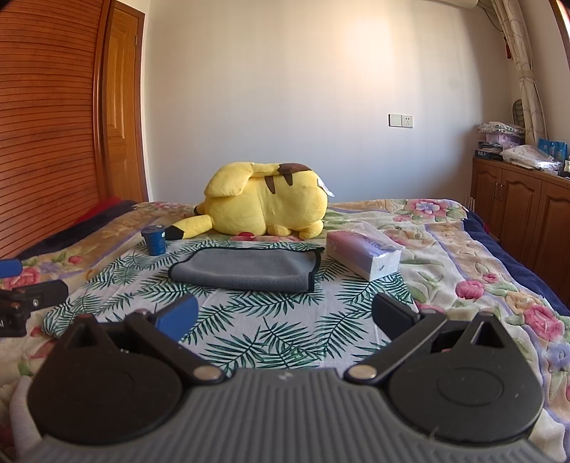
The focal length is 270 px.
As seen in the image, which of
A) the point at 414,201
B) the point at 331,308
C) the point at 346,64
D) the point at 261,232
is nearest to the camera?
the point at 331,308

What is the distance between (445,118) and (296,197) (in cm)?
146.1

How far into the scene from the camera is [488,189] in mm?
1344

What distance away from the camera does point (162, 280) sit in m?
0.51

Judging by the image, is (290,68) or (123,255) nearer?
(123,255)

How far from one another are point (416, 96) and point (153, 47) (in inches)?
81.22

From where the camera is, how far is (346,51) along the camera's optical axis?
1.44m

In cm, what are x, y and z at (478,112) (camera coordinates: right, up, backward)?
(138.6, 88.2, -138.1)

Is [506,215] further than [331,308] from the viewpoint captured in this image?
Yes

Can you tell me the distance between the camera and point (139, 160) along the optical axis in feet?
5.94

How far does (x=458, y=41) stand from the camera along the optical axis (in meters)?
1.22

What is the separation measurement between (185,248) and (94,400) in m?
0.67

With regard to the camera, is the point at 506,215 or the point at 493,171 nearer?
the point at 506,215

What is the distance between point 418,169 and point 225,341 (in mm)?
1730

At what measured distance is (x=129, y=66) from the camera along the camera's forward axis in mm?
1474

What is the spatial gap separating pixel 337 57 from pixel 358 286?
1.63 m

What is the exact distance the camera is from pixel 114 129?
4.850 feet

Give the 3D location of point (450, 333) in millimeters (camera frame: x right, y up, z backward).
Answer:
(55, -33, -71)

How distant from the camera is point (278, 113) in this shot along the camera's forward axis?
166.0cm

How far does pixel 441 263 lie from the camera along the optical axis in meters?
0.58

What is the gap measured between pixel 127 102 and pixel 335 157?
5.337 feet

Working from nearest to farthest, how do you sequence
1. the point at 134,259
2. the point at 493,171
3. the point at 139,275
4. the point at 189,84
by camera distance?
the point at 139,275, the point at 134,259, the point at 493,171, the point at 189,84

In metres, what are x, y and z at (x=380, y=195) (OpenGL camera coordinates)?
(0.652, 0.266, -1.747)
